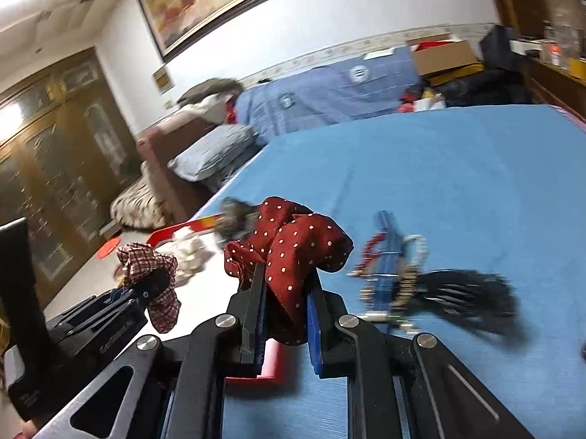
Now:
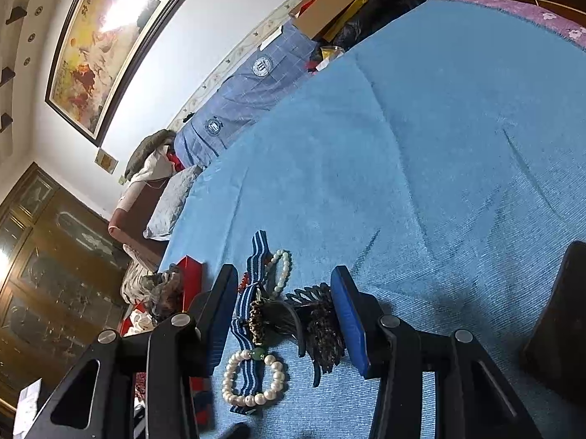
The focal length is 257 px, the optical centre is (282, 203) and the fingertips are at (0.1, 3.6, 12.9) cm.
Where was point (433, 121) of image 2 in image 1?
[544, 202]
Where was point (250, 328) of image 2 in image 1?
[398, 291]
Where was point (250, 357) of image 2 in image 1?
[384, 320]
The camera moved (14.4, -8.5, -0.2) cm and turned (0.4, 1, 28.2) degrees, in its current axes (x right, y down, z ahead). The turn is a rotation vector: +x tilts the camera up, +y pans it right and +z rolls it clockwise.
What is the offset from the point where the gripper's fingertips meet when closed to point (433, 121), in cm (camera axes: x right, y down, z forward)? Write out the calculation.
Match in image 1: (544, 202)
Lens distortion: too large to triangulate
Estimated depth ≈ 21.4 cm
Right of the camera ≈ 15.0 cm
Down from the camera ≈ -8.2 cm
From the fingertips = (right, down, depth) − fingertips = (15.0, -8.2, 21.4) − (0.1, 3.6, 12.9) = (14.9, -11.8, 8.5) cm
If I closed now, would that point be between the fingertips? no
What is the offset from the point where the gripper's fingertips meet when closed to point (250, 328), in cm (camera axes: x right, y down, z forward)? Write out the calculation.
Match in image 1: (398, 291)
Lens distortion: too large to triangulate
Estimated depth ≈ 19.8 cm
Right of the camera ≈ -2.7 cm
Down from the camera ≈ 10.6 cm
From the fingertips = (right, down, depth) − fingertips = (-2.7, 10.6, 19.8) − (0.1, 3.6, 12.9) = (-2.8, 7.0, 6.9) cm
If I closed now, would that point be between the fingertips? no
